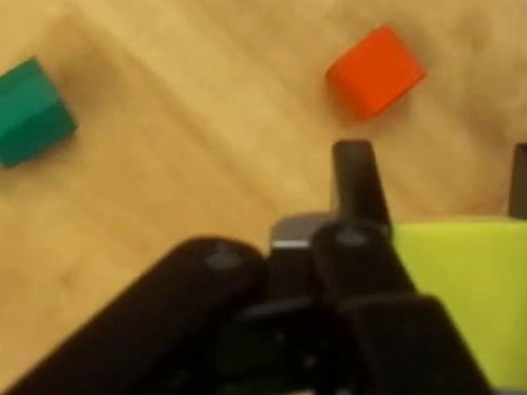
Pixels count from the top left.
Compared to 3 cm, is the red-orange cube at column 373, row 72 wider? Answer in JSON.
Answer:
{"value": true}
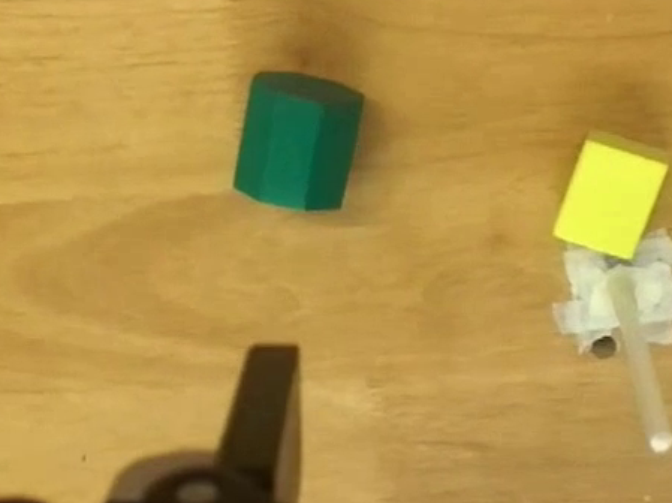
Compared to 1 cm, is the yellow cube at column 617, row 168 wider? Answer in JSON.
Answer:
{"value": true}
